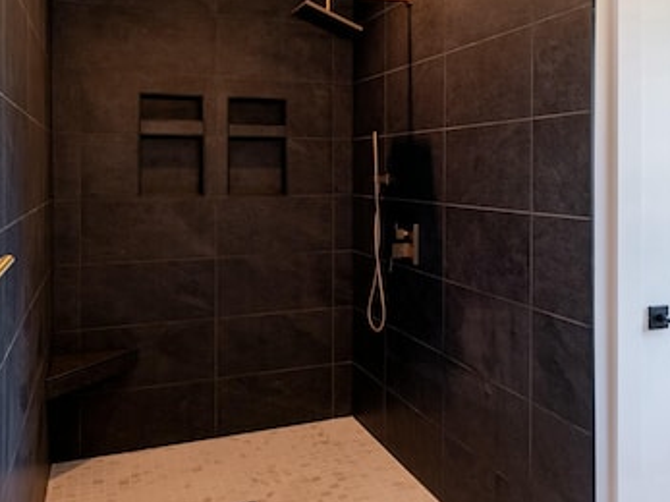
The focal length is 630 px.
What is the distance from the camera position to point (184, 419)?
3483 mm

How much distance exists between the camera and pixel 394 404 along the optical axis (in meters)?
3.14

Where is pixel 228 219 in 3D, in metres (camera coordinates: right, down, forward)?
(-0.55, -0.18, 3.46)

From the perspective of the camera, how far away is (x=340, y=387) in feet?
12.2

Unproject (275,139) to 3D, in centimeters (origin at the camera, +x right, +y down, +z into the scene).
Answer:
(-33, -63, 359)

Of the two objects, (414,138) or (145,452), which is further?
(145,452)

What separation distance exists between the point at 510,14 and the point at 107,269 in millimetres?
2318

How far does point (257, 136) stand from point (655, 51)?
7.25ft

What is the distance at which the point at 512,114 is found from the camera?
6.75 ft

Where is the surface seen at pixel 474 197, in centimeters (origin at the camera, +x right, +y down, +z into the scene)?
(53, -20, 233)

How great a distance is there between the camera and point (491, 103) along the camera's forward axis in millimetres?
2175

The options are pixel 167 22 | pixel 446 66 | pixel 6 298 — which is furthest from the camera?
pixel 167 22

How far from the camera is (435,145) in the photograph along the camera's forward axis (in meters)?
2.61

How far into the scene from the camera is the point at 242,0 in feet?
10.9

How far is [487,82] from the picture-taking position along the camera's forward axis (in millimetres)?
2191

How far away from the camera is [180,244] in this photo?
3.41m

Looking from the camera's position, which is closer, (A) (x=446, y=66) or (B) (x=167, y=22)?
(A) (x=446, y=66)

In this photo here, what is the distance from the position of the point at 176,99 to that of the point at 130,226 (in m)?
0.71

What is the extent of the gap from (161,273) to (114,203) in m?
0.42

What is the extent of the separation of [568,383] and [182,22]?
8.47 ft

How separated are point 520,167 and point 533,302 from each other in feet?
1.47

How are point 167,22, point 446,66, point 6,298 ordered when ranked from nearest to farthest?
point 6,298 → point 446,66 → point 167,22
